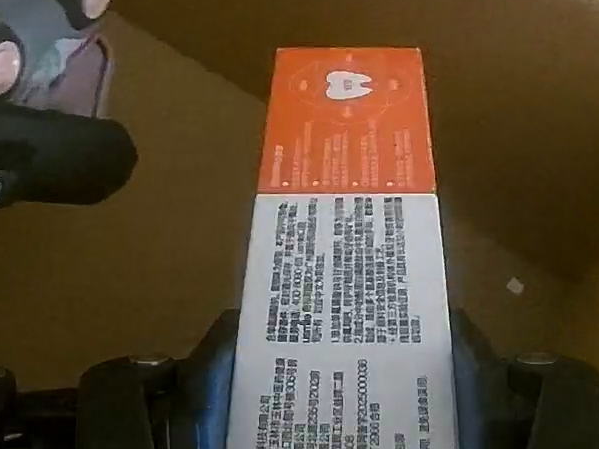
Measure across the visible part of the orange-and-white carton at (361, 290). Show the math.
Real size ≈ 3.6 cm
Edge pixels: (241, 290), (447, 290)
Size in the image = 447 - 241 = 206 px
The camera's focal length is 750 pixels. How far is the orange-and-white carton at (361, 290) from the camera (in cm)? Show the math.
Depth = focal length · real size / size in the image = 750 · 3.6 / 206 = 13.1 cm
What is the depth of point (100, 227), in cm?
25.5
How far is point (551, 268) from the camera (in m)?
0.262
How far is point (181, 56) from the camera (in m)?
0.301
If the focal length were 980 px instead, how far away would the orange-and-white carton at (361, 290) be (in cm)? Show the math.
Depth = focal length · real size / size in the image = 980 · 3.6 / 206 = 17.1 cm
